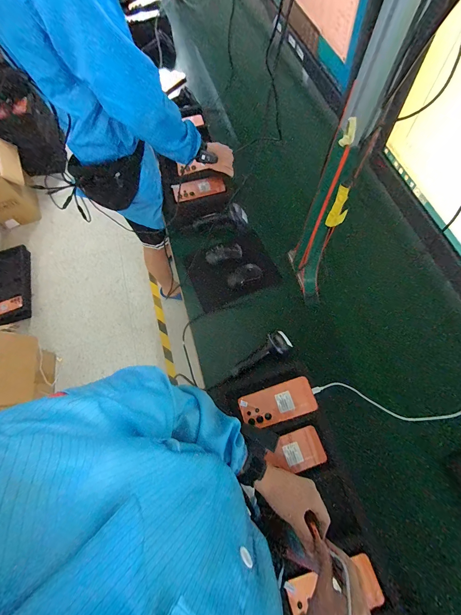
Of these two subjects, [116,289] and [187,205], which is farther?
[116,289]

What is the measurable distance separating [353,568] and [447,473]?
37.2 centimetres

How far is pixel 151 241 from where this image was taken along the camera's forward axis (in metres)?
1.014

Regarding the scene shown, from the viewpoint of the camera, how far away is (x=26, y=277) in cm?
153.6

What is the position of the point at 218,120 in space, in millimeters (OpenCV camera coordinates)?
(-45, -702, 1007)

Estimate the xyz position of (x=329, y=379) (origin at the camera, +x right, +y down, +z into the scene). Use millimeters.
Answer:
(227, 165, 615)

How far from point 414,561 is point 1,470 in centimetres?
73.1

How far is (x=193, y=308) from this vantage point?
29.87 inches

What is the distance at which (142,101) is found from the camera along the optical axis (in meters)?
0.613

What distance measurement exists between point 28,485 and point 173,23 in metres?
1.766

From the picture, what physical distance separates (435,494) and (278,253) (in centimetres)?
67.8

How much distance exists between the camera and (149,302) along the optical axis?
1506mm

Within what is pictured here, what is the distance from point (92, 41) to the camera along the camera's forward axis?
49.6 cm

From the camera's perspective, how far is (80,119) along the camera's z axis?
61.8 cm

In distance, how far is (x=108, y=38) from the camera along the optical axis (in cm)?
50.6

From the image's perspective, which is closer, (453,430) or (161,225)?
(453,430)

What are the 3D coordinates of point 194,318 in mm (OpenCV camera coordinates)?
(-100, 30, 750)

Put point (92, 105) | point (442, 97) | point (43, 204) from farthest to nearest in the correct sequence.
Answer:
point (43, 204) → point (92, 105) → point (442, 97)

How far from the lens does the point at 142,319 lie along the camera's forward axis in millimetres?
1481

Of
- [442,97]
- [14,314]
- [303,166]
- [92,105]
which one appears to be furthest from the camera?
[14,314]

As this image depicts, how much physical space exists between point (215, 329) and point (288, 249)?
32.5cm

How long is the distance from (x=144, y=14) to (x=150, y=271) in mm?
1204
